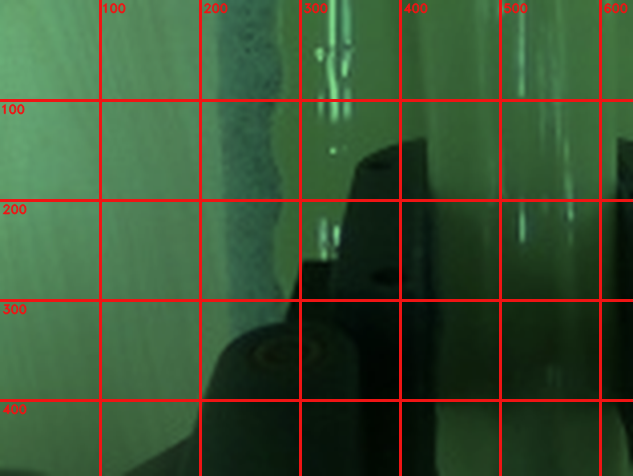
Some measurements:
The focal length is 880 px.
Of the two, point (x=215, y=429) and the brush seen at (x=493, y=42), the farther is the brush seen at (x=493, y=42).
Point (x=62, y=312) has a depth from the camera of 9.5 in.
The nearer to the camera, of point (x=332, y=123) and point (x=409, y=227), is point (x=409, y=227).
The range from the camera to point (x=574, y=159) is 3.5 in.
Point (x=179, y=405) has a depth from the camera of 9.5 in.
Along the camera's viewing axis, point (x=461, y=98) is 3.5 in out.
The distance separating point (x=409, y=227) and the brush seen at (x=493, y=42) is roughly 0.9 in.
